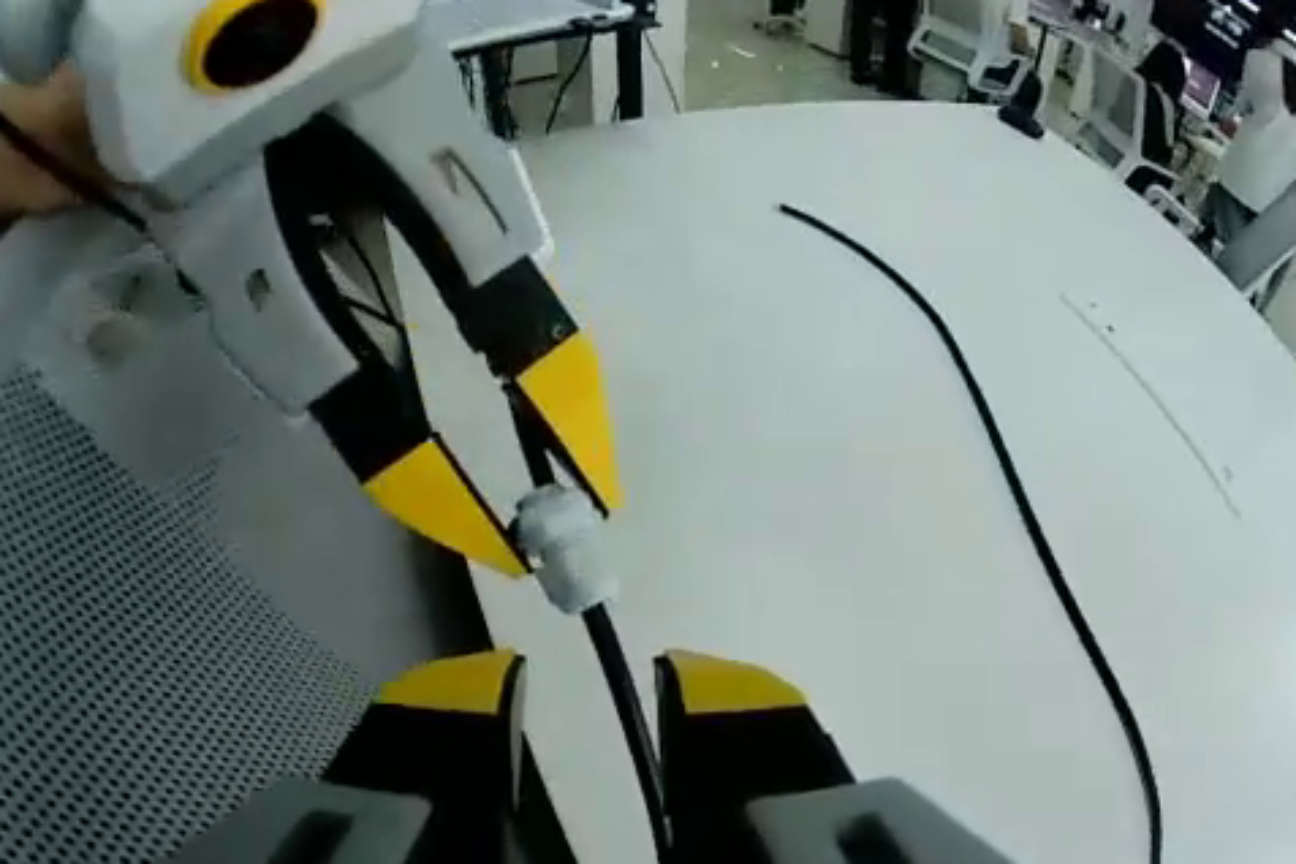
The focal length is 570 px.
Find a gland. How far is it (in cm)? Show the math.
Pixel: (558, 536)
Edge pixels: (539, 487), (593, 606)
Apparent size = √((593 - 539)² + (606 - 487)²) = 131 px
True size ≈ 3.2 cm
Depth = focal length × true size / apparent size = 570 × 3.2 / 131 = 13.9 cm
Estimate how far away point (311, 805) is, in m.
0.052
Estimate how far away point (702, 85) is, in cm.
273.9
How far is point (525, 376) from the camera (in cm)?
13.6
